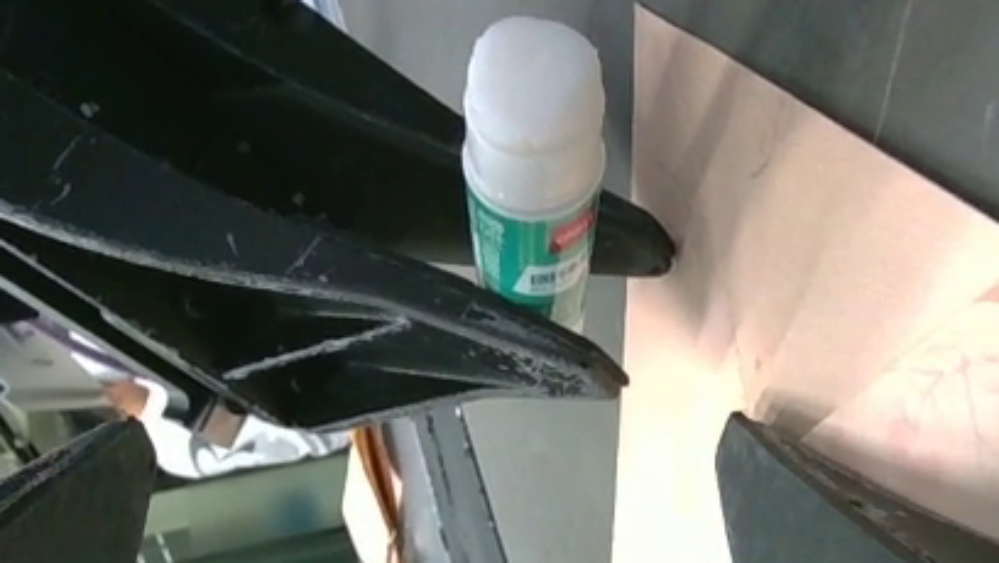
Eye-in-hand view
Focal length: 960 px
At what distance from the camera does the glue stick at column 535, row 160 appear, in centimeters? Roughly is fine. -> 12 centimeters, roughly.
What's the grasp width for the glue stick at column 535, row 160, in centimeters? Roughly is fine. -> About 2 centimeters.
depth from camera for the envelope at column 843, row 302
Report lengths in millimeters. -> 122 millimeters or so.
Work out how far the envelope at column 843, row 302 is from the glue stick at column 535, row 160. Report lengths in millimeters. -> About 44 millimeters, straight-line.
